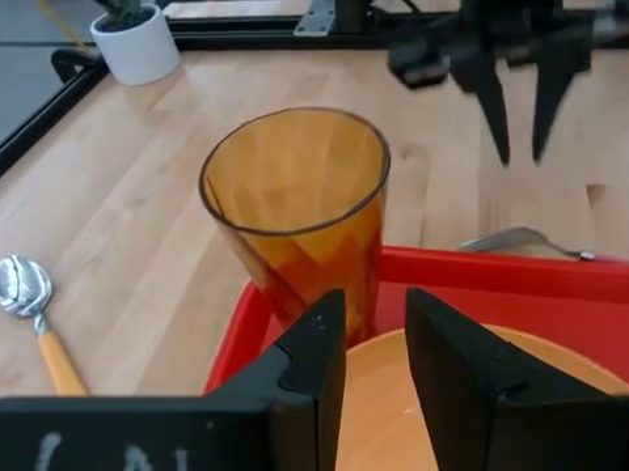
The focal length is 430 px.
<question>Estimate the camera's range to the spot at (498, 117).</question>
<answer>29.4 centimeters</answer>
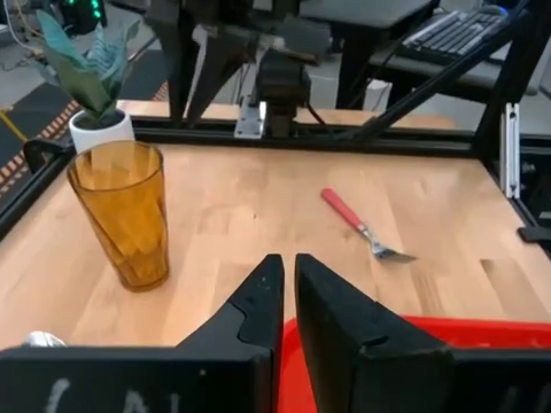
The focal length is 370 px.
<question>Estimate the camera's range to the spot at (427, 26).</question>
<answer>98.6 centimeters</answer>
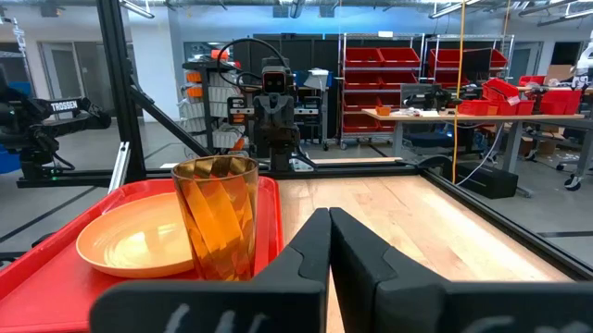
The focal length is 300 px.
<question>Estimate the camera's range to the spot at (374, 236).</question>
<answer>8.0 centimeters</answer>
